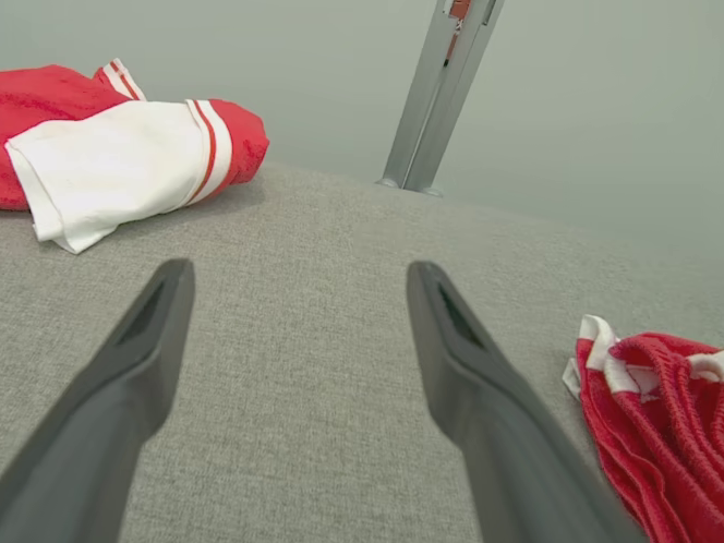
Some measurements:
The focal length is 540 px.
Q: As seen in the photo, which lies farther from the camera: the spot at [553, 58] or the spot at [243, 323]?
A: The spot at [553, 58] is the farther one.
Q: How far into the scene is the spot at [45, 279], counting from the camera?
A: It's 9.7 inches away.
Q: Tell me the distance between the spot at [553, 58] and the spot at [110, 421].
A: It comes to 29.0 inches.
Q: At what distance from the camera does the spot at [110, 421] appear?
A: The camera is 2.7 inches from the spot at [110, 421].
Q: How much distance separates the camera from the spot at [516, 504]?
A: 2.6 inches or so.
Q: Looking at this photo, would you say the spot at [123, 209] is nearer to the camera than the spot at [2, 8]?
A: Yes
Q: how far is it the spot at [45, 279] to the spot at [243, 323]
A: Roughly 4.0 inches in a straight line.
